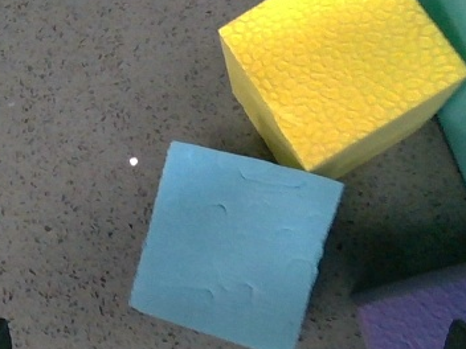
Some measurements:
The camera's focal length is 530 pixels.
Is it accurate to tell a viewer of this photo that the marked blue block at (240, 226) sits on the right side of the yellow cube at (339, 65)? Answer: No
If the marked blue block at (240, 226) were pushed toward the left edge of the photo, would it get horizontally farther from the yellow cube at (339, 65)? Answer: Yes
